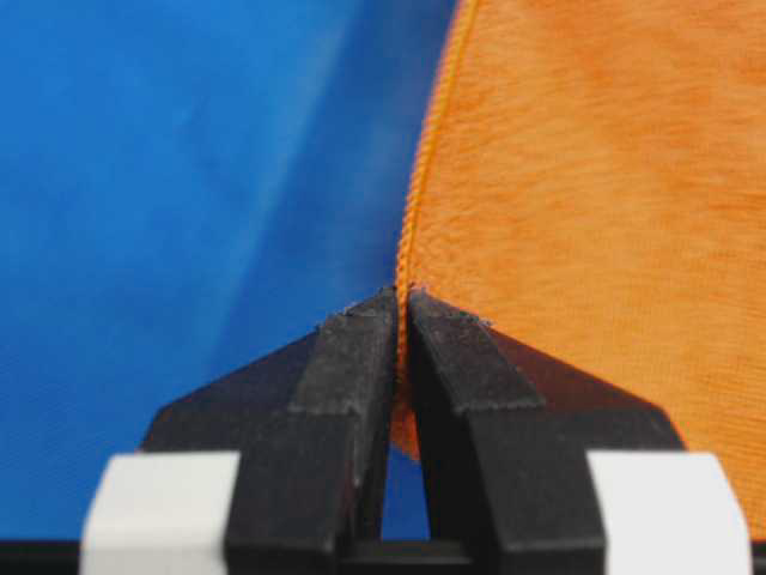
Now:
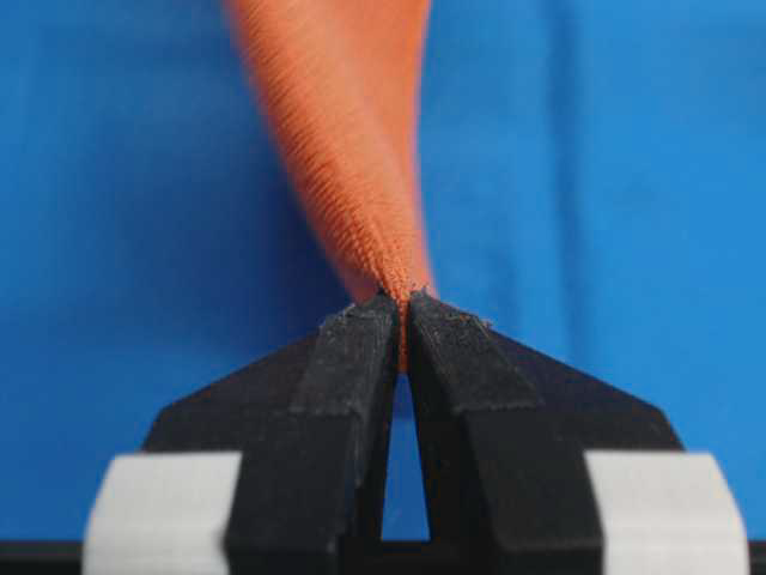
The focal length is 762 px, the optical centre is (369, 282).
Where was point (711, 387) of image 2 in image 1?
out of view
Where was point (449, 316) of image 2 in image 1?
on the gripper
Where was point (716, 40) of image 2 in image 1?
out of view
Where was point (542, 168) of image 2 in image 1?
out of view
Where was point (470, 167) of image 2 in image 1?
out of view
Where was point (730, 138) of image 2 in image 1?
out of view
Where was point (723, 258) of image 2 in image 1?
out of view
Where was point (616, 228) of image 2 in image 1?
out of view
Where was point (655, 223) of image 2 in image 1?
out of view
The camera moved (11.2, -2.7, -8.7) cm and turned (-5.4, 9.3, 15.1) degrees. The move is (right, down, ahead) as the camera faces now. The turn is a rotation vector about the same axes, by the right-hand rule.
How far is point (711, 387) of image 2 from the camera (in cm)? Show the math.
Same point in image 1: out of view, so can't triangulate
Estimated depth: about 31.3 cm
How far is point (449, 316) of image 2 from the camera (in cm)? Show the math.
Same point in image 1: it moves with the camera, so can't triangulate
Estimated depth: about 12.5 cm
